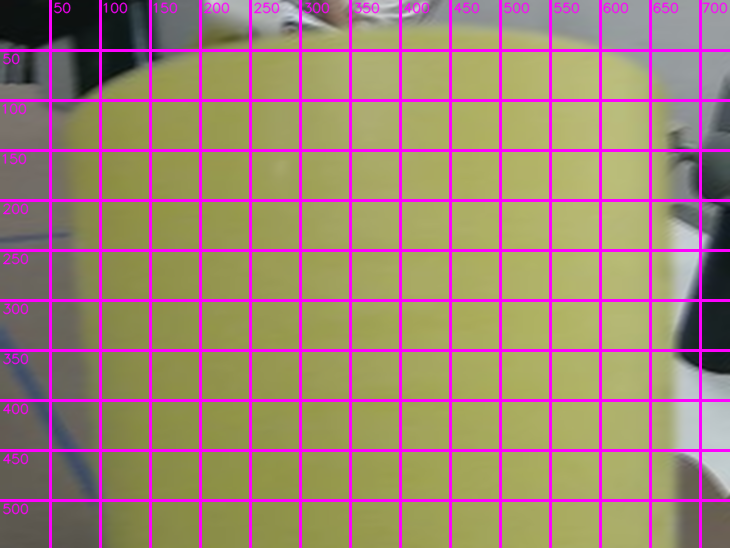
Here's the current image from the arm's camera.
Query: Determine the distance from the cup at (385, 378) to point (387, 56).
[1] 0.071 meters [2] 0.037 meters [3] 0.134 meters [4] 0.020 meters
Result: 2
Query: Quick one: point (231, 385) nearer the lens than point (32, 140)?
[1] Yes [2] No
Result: 1
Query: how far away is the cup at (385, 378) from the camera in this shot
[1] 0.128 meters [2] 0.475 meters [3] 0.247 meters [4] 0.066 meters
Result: 1
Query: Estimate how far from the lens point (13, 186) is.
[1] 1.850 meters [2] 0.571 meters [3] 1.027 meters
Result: 3
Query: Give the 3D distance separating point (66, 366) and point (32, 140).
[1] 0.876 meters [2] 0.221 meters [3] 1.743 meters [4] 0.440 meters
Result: 4
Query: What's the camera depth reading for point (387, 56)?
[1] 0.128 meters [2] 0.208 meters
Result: 1
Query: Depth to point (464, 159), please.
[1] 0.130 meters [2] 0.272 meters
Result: 1
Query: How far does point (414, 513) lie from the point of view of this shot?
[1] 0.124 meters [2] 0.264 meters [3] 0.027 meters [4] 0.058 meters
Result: 1
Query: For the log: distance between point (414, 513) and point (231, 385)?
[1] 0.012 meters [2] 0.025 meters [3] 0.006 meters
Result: 2
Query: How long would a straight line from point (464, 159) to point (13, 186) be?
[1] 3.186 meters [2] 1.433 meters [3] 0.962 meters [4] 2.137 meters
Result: 3
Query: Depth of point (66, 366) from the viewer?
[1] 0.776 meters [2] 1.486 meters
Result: 1
